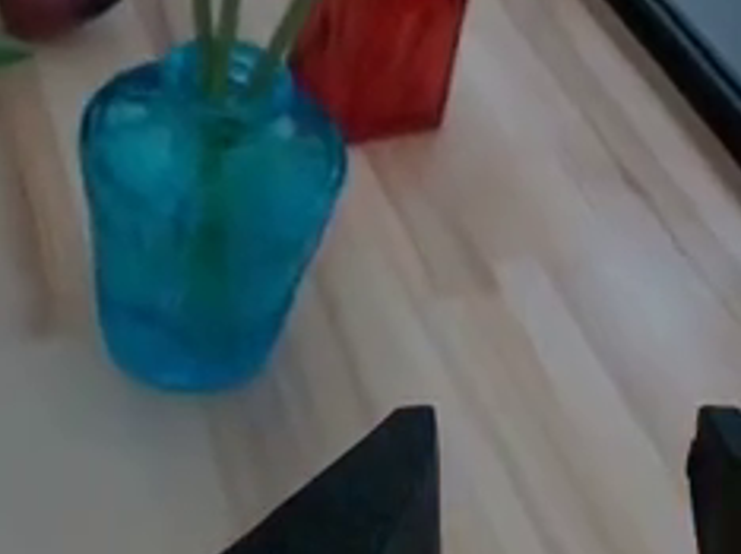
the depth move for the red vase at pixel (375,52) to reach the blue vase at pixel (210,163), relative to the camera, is closer
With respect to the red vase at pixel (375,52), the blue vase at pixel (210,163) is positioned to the left in the frame.
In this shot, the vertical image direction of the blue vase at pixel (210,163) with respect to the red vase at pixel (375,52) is down.
